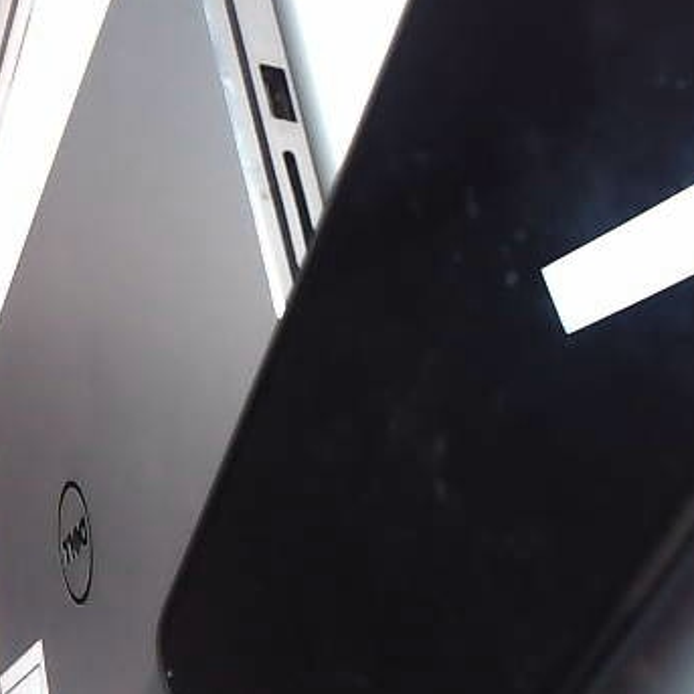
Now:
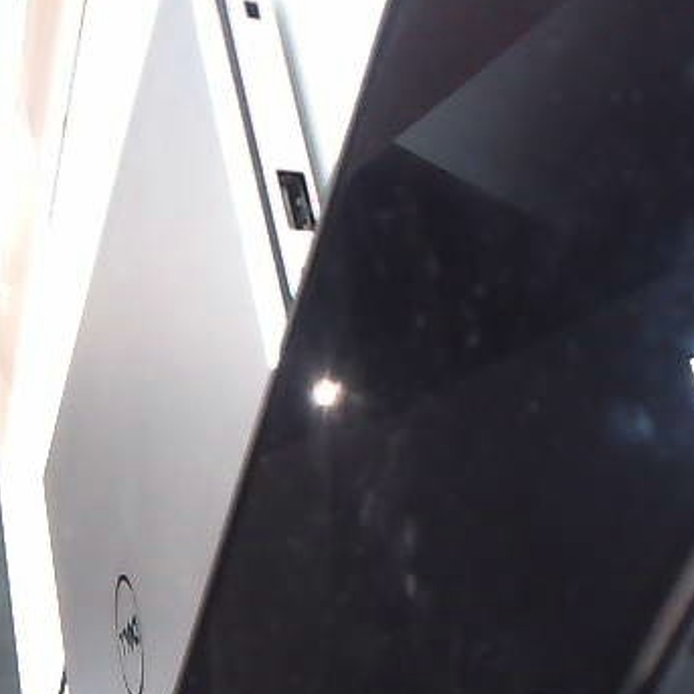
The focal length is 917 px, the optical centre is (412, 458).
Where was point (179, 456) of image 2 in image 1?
[146, 342]
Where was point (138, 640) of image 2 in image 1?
[87, 541]
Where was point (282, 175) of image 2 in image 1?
[264, 69]
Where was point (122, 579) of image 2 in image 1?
[69, 486]
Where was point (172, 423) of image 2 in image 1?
[140, 313]
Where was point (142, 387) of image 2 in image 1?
[104, 286]
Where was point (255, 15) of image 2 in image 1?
out of view
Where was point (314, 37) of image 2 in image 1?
out of view
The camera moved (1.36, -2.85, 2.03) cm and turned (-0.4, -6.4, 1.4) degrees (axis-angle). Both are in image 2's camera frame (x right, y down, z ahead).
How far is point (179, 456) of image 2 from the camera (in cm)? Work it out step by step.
Same point in image 1: (146, 342)
Lens distortion: small
Corrected for the turn = (146, 342) rotated by (0.4, 6.4, -1.4) degrees = (251, 344)
Shift in y = 344 - 456 = -112 px
Pixels from centre = 344 - 458 = -114 px
Depth = (focal length × move down - pixels from centre × move ahead) / shift = (917 × (-2.85) - (-114) × 2.03) / (-112) = (-2613.45 - (-231.42)) / (-112) = -2382.03 / (-112) = 21.3 cm
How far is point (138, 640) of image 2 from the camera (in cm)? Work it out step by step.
Same point in image 1: (87, 541)
Lens distortion: small
Corrected for the turn = (87, 541) rotated by (0.4, 6.4, -1.4) degrees = (200, 538)
Shift in y = 538 - 640 = -102 px
Pixels from centre = 538 - 458 = 80 px
Depth = (focal length × move down - pixels from centre × move ahead) / shift = (917 × (-2.85) - 80 × 2.03) / (-102) = (-2613.45 - 162.4) / (-102) = -2775.85 / (-102) = 27.2 cm
